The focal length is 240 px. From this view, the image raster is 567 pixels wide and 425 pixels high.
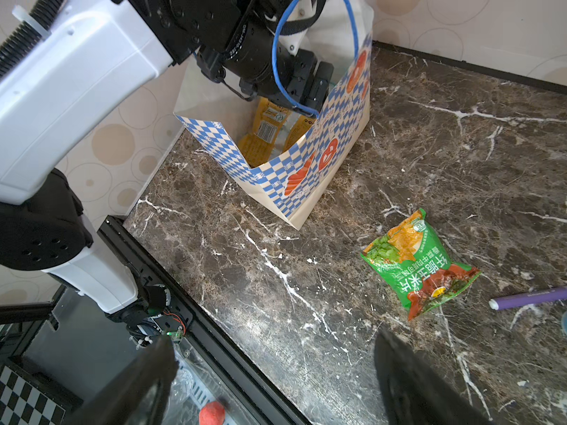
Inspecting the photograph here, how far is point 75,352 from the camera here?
0.590m

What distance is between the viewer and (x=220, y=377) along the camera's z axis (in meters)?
0.478

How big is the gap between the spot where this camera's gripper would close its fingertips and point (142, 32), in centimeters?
21.1

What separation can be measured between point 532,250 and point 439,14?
449mm

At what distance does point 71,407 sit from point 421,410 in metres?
0.786

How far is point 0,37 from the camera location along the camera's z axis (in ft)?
1.262

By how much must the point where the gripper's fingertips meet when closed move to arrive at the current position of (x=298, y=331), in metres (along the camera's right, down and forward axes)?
(0.030, 0.163, 0.365)

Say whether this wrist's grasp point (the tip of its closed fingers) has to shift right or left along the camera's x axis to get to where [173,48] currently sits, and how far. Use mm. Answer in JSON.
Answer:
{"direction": "left", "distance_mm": 85}

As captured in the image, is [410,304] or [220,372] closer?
[410,304]

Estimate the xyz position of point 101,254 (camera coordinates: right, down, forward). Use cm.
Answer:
(-26.7, 5.7, 33.9)

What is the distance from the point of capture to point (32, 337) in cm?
64.1

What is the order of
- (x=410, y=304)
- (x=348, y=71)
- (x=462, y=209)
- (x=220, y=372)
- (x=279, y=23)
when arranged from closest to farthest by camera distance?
(x=279, y=23) < (x=348, y=71) < (x=410, y=304) < (x=462, y=209) < (x=220, y=372)

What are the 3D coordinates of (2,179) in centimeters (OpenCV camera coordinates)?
(-21.8, -2.4, 17.6)

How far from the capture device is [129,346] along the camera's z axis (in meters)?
0.550

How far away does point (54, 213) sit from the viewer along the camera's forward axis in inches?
9.00

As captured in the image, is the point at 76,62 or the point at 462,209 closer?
the point at 76,62

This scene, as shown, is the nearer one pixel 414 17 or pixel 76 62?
pixel 76 62

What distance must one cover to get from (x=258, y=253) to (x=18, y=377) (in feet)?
2.257

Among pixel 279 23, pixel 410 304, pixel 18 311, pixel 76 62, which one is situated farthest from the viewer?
pixel 18 311

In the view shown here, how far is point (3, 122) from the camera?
159 millimetres

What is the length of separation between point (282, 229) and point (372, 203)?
0.190 m

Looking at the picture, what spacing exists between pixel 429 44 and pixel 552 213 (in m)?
0.397

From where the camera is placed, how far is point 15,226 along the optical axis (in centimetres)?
19.6

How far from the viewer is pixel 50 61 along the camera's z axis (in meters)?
0.158

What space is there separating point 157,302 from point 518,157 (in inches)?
29.60

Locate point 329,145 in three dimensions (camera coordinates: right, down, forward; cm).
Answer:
(6.6, -9.1, 34.8)

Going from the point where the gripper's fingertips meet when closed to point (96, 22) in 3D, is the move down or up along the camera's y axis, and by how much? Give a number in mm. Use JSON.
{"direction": "up", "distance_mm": 171}
